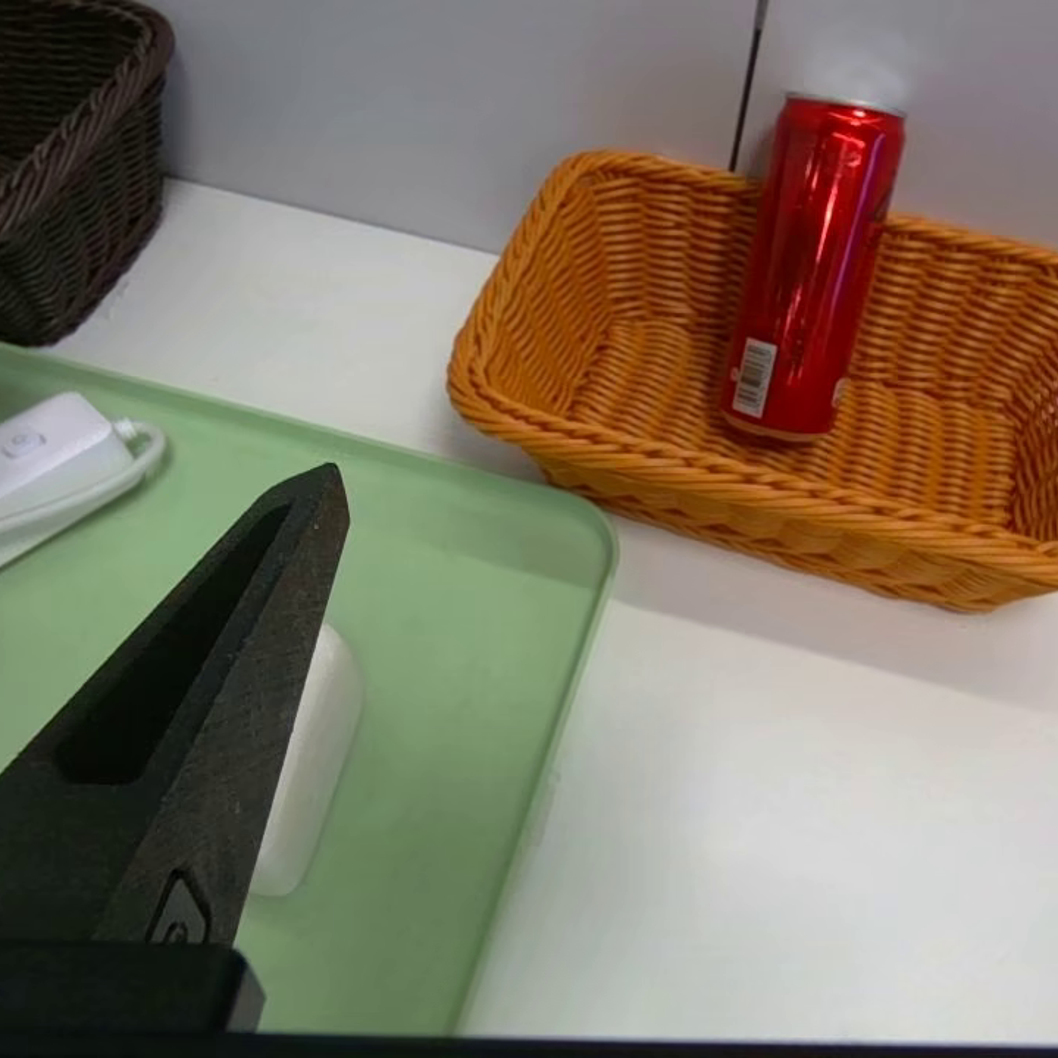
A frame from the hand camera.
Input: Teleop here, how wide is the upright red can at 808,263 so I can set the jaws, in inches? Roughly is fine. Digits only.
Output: 2
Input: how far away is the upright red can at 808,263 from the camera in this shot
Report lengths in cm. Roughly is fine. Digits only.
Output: 42
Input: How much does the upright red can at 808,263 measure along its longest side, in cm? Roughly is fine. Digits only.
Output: 15
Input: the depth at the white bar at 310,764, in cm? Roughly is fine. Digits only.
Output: 35
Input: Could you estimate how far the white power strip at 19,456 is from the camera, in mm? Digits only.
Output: 412
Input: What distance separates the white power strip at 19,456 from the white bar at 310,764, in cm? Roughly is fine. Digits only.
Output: 20
